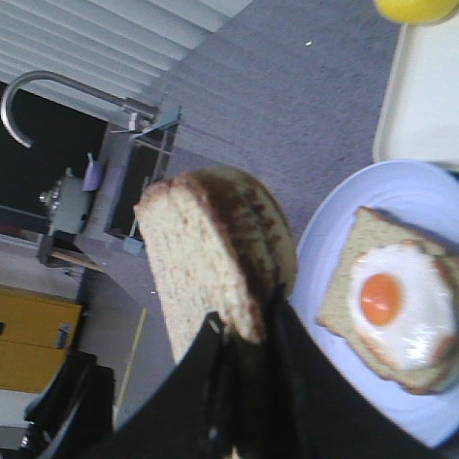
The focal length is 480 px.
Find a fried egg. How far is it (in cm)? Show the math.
Position in the image: (402, 304)
Edges: (388, 245), (417, 368)
Span in the image = sqrt((417 - 388)^2 + (368 - 245)^2) = 126 px
True span: about 8.8 cm
Distance = focal length * true span / span in the image = 480 * 8.8 / 126 = 33.5 cm
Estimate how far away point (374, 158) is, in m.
0.430
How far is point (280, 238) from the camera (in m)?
0.109
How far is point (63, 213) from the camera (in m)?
2.041
